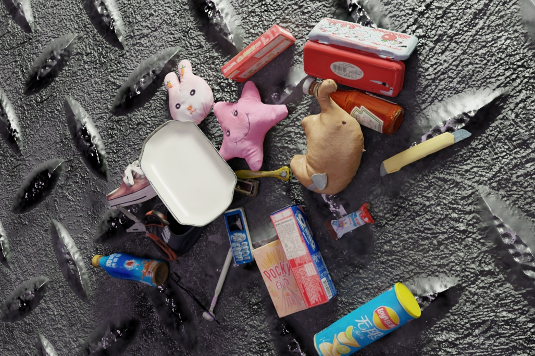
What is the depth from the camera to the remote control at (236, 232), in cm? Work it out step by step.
Edges: (233, 209), (245, 263)
Real span across the view ≈ 12.6 cm
Span in pixels = √((245 − 233)² + (263 − 209)²) = 55 px
Focal length ≈ 480 px
Depth = focal length × real span ÷ span in pixels = 480 × 12.6 ÷ 55 = 110.0 cm
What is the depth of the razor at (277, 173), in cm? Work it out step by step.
Edges: (235, 173), (291, 173)
Real span across the view ≈ 12.1 cm
Span in pixels = 291 − 235 = 56 px
Depth = focal length × real span ÷ span in pixels = 480 × 12.1 ÷ 56 = 103.7 cm
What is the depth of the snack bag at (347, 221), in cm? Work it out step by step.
Edges: (329, 231), (369, 212)
Real span across the view ≈ 9.0 cm
Span in pixels = √((369 − 329)² + (231 − 212)²) = 44 px
Depth = focal length × real span ÷ span in pixels = 480 × 9.0 ÷ 44 = 98.2 cm
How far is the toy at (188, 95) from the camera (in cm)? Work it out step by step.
Edges: (187, 59), (187, 121)
Real span across the view ≈ 14.3 cm
Span in pixels = 121 − 59 = 62 px
Depth = focal length × real span ÷ span in pixels = 480 × 14.3 ÷ 62 = 110.7 cm
